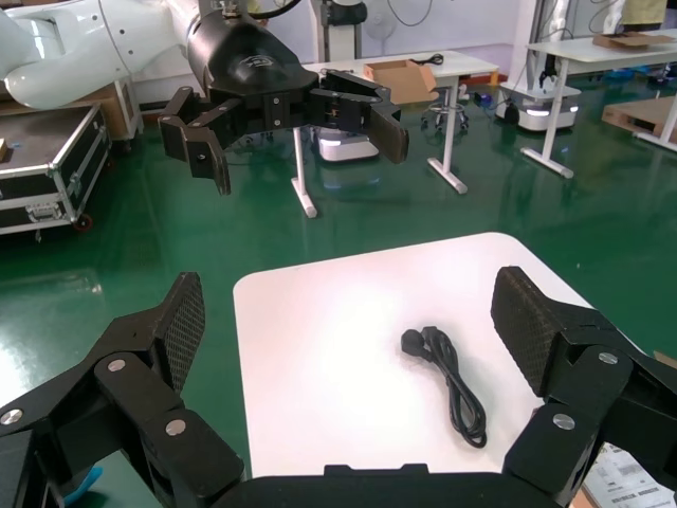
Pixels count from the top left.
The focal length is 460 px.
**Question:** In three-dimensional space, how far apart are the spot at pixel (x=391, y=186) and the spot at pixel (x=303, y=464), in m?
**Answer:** 2.64

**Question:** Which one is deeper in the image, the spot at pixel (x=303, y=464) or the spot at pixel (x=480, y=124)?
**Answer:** spot at pixel (x=480, y=124)

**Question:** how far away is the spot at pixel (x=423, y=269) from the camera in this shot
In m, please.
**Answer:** 0.91

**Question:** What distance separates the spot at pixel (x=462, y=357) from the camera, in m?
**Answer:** 0.71

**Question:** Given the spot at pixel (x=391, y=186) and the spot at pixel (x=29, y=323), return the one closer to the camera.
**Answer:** spot at pixel (x=29, y=323)

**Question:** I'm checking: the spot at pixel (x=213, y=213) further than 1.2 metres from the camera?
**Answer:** Yes

